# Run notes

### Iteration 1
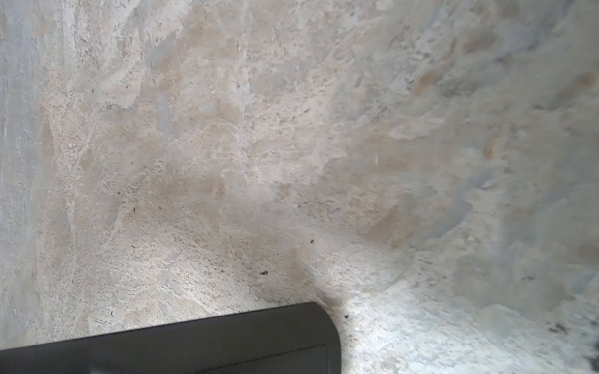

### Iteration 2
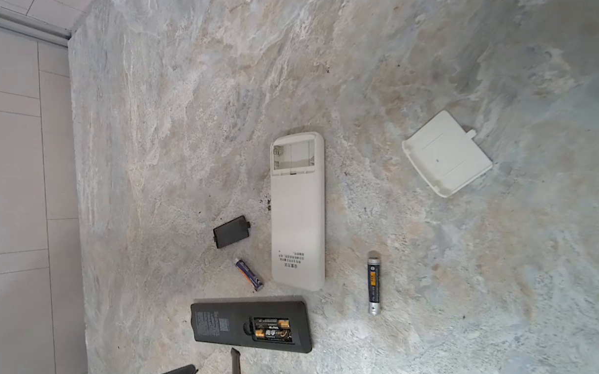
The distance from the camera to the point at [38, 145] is 63.5 centimeters.
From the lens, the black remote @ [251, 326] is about 33.7 centimeters away.
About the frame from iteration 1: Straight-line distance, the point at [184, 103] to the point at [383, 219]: 11.2 centimeters.
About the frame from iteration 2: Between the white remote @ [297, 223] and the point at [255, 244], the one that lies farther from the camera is the point at [255, 244].
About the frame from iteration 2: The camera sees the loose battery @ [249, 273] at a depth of 35.1 centimeters.
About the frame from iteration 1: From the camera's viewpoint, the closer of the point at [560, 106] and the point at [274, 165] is the point at [560, 106].
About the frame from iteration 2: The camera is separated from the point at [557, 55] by 23.5 centimeters.
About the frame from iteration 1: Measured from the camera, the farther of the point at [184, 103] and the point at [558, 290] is the point at [184, 103].
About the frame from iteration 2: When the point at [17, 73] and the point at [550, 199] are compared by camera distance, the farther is the point at [17, 73].
